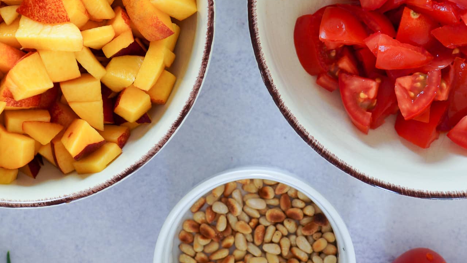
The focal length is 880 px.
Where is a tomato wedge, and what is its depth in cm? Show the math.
Pixel: (358, 99)
Opposite edges: (353, 75), (366, 134)
Size in pixels = sqrt((366 - 353)^2 + (134 - 75)^2) = 60 px
Physical size: about 2.5 cm
Depth = focal length * physical size / size in pixels = 880 * 2.5 / 60 = 36.7 cm
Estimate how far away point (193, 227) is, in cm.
42.3
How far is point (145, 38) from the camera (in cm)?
36.6
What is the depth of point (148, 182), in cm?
42.3
